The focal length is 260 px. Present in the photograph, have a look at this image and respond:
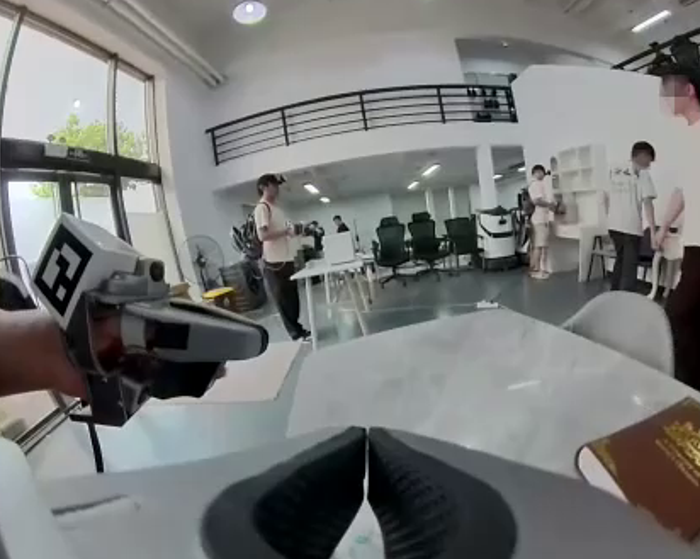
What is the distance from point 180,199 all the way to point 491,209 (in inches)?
208.16

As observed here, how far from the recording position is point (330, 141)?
4.57 m

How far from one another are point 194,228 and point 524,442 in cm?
497.9

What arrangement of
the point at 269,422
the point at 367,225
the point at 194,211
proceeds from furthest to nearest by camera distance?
the point at 367,225, the point at 194,211, the point at 269,422

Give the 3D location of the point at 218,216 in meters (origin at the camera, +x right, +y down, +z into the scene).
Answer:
(-2.679, -1.301, 4.913)

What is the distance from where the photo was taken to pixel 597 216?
2664 millimetres

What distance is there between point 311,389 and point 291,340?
8.068 feet

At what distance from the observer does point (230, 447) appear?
133.4 centimetres

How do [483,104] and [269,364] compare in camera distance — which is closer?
[269,364]

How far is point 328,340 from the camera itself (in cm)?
263.3

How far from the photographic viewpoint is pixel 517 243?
4.12 metres

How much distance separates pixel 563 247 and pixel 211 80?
289.19 inches

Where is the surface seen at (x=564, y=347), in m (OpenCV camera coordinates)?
(0.489, 0.148, 0.459)

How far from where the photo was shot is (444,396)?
0.41m

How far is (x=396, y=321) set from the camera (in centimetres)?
281.3

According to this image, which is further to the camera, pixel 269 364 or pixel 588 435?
pixel 269 364

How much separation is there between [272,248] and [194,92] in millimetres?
4494

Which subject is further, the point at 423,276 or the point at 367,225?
the point at 367,225

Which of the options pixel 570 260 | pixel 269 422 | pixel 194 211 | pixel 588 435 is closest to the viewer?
pixel 588 435

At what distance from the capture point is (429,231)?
14.435 ft

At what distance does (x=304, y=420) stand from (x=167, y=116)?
522.5 cm

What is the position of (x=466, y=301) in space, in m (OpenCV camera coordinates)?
(1.453, 0.264, 2.998)

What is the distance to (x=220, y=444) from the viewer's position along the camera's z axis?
1354 mm
